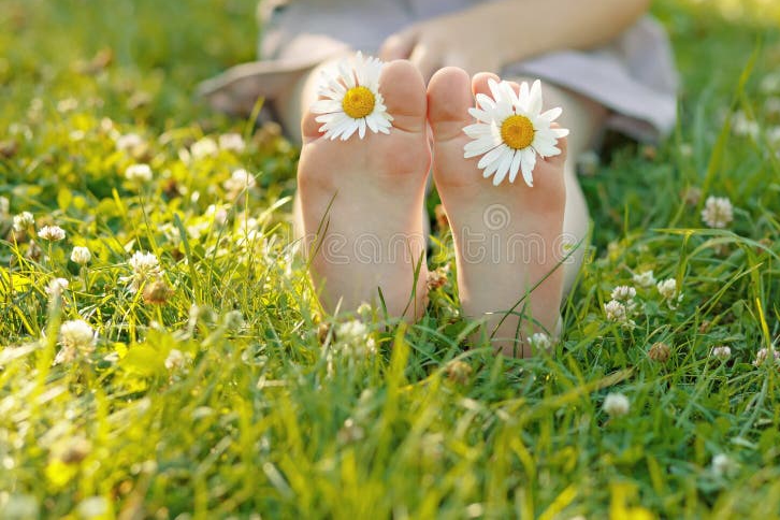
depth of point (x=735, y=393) 70.6 centimetres.
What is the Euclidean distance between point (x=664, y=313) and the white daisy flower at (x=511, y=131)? 14.2 centimetres.
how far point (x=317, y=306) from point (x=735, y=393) 23.0 centimetres.
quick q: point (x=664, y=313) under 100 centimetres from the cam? Yep.
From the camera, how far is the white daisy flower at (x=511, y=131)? 69.9 centimetres.
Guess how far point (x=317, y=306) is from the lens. 72.9 centimetres.
